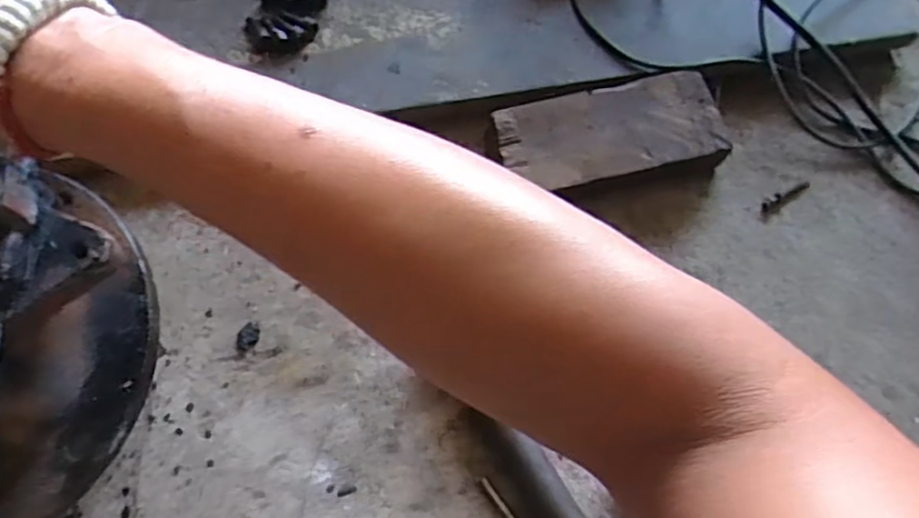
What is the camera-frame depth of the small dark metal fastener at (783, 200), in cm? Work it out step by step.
Edges: (759, 215), (809, 182)
Physical size parallel to the image plane ≈ 5.8 cm
Size in the image = √((809 - 759)² + (215 - 182)²) = 60 px
Focal length ≈ 660 px
Distance = focal length × physical size / size in the image = 660 × 5.8 / 60 = 63.8 cm
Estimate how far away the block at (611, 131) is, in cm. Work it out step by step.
Edges: (498, 156), (720, 114)
Physical size parallel to the image plane ≈ 21.6 cm
Size in the image = √((720 - 498)² + (156 - 114)²) = 226 px
Distance = focal length × physical size / size in the image = 660 × 21.6 / 226 = 63.1 cm
